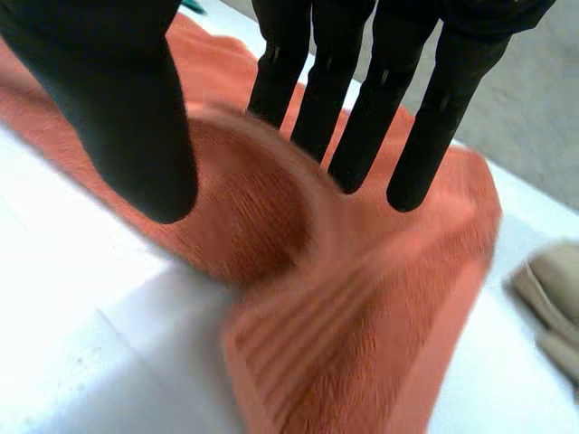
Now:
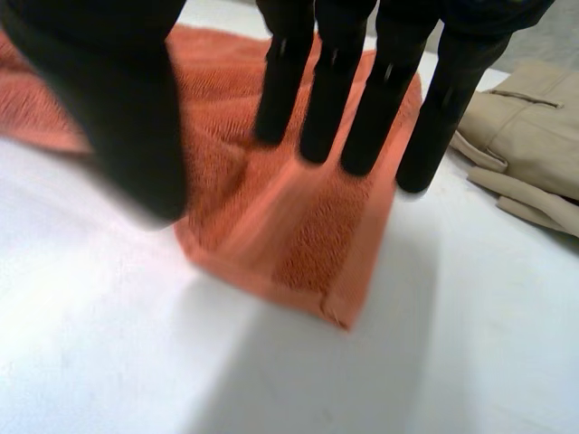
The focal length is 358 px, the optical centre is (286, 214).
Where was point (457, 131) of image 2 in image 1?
[538, 283]
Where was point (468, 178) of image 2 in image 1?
[538, 342]
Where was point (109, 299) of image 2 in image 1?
[38, 421]
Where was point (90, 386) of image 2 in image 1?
out of view
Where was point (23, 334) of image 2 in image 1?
out of view
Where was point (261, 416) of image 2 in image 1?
out of view
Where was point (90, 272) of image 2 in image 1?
[32, 364]
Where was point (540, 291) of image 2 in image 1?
out of view
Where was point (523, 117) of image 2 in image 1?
out of view
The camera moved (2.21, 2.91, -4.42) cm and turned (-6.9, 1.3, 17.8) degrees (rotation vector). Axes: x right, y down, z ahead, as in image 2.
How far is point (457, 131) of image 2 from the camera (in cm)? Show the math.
Match in image 1: (538, 283)
Lens distortion: small
Corrected for the turn = (538, 283) rotated by (6.9, -1.3, -17.8) degrees = (528, 162)
Disparity in x = 528 - 457 = 71 px
Pixels from centre = 528 - 286 = 242 px
Depth = (focal length · move right - pixels from centre · move ahead) / disparity = (358 · 2.21 - 242 · (-4.42)) / 71 = (791.18 - (-1069.64)) / 71 = 1860.82 / 71 = 26.2 cm
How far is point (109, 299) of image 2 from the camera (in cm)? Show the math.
Match in image 1: (38, 421)
Lens distortion: small
Corrected for the turn = (38, 421) rotated by (6.9, -1.3, -17.8) degrees = (109, 431)
Disparity in y = 431 - 299 = 132 px
Pixels from centre = 431 - 214 = 217 px
Depth = (focal length · move down - pixels from centre · move ahead) / disparity = (358 · 2.91 - 217 · (-4.42)) / 132 = (1041.78 - (-959.14)) / 132 = 2000.92 / 132 = 15.2 cm
